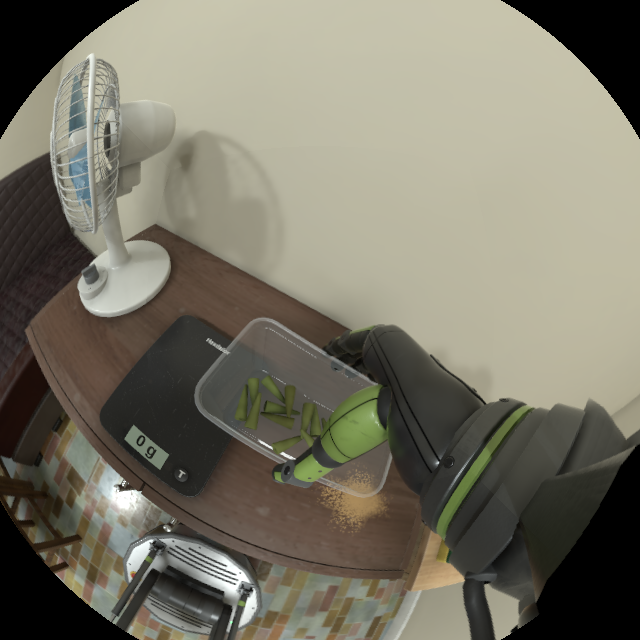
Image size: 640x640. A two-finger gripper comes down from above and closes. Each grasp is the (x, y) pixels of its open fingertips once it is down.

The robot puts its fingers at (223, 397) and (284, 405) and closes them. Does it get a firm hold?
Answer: No

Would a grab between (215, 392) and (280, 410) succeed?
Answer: No

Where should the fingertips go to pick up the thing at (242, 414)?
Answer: [[232, 393], [298, 425]]

